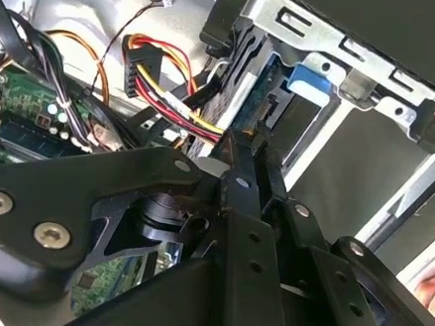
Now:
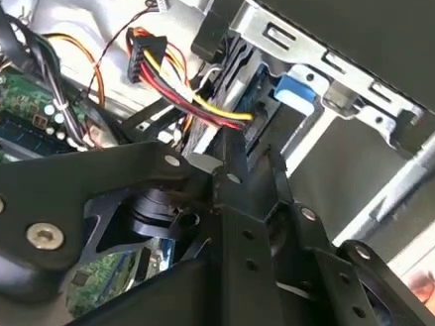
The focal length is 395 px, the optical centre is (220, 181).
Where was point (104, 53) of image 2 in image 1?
[108, 50]
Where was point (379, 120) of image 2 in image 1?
[398, 111]
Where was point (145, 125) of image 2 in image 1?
[150, 123]
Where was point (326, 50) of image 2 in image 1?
[344, 36]
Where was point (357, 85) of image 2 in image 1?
[376, 74]
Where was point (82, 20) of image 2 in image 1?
[85, 16]
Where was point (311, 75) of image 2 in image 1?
[327, 65]
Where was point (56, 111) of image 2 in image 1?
[60, 110]
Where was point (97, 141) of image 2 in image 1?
[101, 139]
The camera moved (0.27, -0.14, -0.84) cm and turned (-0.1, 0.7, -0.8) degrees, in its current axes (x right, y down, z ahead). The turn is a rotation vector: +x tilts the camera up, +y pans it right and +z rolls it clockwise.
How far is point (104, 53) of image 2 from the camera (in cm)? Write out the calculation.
In image 1: (108, 50)
Lens distortion: small
Corrected for the turn = (108, 50) rotated by (0.1, -0.7, 0.8) degrees = (105, 47)
Shift in y = 47 - 53 = -6 px, too small to triangulate
Estimated depth ≈ 30.3 cm
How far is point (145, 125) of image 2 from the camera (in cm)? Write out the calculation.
In image 1: (150, 123)
Lens distortion: small
Corrected for the turn = (150, 123) rotated by (0.1, -0.7, 0.8) degrees = (146, 121)
Shift in y = 121 - 125 = -4 px, too small to triangulate
Estimated depth ≈ 30.8 cm
